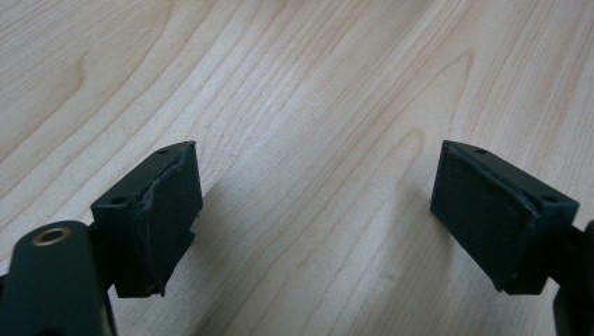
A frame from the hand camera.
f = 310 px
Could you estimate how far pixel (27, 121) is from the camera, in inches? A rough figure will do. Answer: Pixel (27, 121) sits about 4 in away.
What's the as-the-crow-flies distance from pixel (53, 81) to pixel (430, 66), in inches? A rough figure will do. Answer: Around 6 in, point to point.
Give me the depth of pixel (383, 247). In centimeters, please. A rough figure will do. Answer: The camera is 10 cm from pixel (383, 247).
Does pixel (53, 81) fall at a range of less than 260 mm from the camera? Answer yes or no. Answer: Yes.
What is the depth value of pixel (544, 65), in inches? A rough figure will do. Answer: About 5 in.
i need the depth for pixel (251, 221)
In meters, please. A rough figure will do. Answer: It's 0.10 m away.
